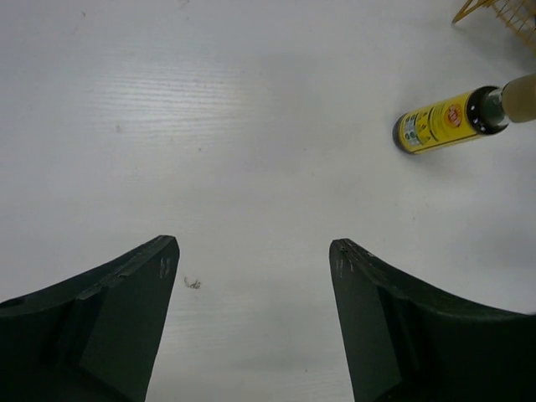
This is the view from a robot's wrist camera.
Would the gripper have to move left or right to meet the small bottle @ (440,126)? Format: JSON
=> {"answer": "right"}
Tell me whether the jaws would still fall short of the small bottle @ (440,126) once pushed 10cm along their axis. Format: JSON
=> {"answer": true}
